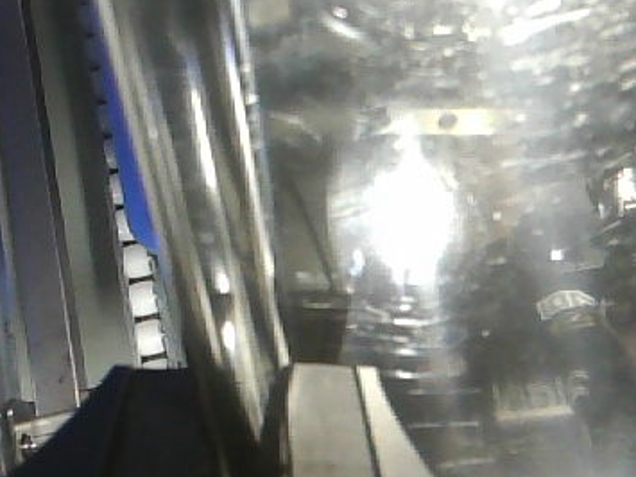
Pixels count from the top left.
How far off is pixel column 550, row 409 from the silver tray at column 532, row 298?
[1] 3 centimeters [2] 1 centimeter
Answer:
1
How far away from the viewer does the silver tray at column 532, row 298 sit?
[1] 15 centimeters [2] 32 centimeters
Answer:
1
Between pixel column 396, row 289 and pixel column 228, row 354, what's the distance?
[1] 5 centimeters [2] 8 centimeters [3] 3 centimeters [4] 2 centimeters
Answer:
1
